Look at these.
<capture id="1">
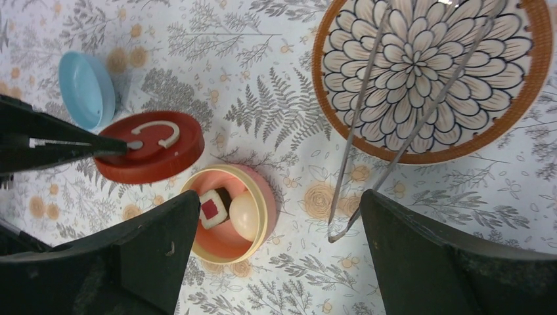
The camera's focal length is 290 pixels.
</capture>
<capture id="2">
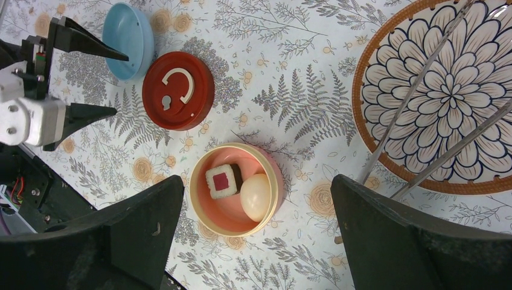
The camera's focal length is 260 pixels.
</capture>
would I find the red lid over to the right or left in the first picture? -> left
